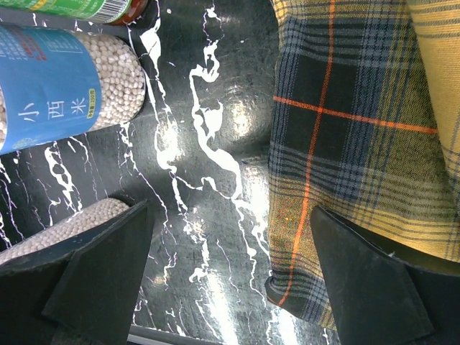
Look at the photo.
To reach the yellow plaid cloth at <364, 145>, the hand has to go right.
The approach depth from the fingertips to the yellow plaid cloth at <364, 145> is about 0.8 centimeters.
